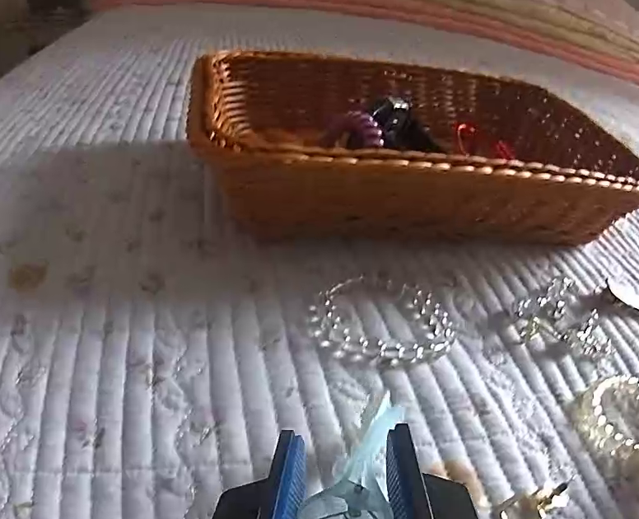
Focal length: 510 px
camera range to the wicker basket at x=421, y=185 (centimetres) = 23.3
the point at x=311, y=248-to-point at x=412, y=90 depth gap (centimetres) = 11.3
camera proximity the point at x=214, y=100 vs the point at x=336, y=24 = point at x=214, y=100
